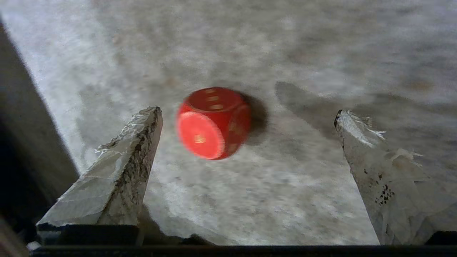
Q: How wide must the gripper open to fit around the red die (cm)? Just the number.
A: 6.4
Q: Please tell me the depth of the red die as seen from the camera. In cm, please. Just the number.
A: 17.7
